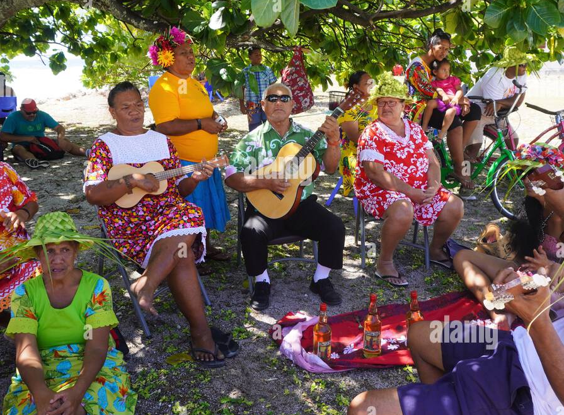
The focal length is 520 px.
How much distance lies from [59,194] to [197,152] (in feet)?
10.7

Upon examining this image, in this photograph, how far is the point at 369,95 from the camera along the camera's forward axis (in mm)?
4739

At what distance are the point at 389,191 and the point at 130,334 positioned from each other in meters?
2.43

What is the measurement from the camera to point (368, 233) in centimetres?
569

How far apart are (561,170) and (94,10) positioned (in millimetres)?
7458

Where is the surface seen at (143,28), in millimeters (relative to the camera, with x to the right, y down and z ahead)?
(-1173, -1521, 4406)

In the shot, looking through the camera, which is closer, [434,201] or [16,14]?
[434,201]

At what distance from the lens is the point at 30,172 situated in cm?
804

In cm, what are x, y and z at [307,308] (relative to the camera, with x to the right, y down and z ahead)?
(20, 80, 416)

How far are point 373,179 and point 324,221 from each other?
0.63 metres

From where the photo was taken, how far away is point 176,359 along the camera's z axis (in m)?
3.44

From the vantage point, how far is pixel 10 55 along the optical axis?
24.8 feet

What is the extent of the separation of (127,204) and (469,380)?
99.7 inches

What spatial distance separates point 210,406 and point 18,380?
1030 mm

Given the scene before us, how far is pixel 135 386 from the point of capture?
3190mm

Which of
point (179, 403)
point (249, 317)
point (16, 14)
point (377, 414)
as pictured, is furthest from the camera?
point (16, 14)

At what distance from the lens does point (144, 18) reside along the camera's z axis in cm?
436

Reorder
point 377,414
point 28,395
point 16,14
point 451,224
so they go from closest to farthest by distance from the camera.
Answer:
point 377,414 → point 28,395 → point 451,224 → point 16,14

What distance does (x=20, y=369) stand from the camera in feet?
8.29

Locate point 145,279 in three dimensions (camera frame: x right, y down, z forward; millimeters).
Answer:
(-894, 469, 3420)

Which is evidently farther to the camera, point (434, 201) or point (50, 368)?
point (434, 201)

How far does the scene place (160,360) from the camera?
136 inches

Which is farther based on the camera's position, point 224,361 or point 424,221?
point 424,221
